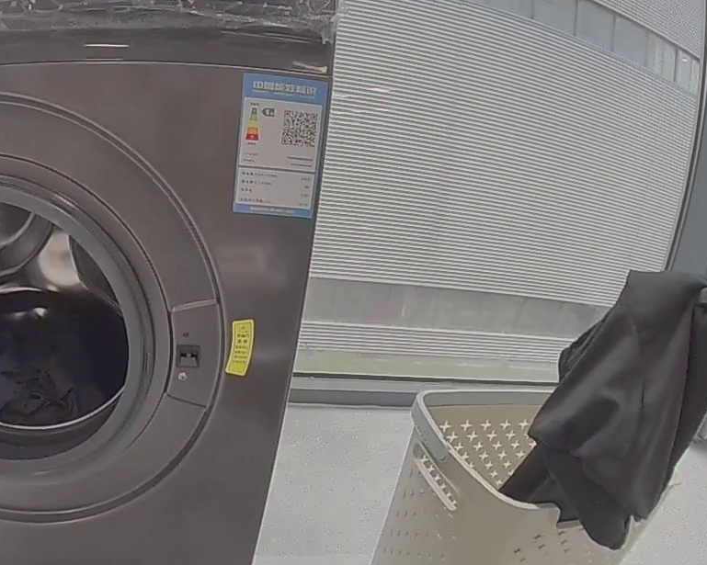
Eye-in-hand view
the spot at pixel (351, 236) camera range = 129 cm
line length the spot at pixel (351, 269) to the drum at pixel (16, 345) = 91 cm
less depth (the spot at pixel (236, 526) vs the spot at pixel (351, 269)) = the spot at pixel (236, 526)
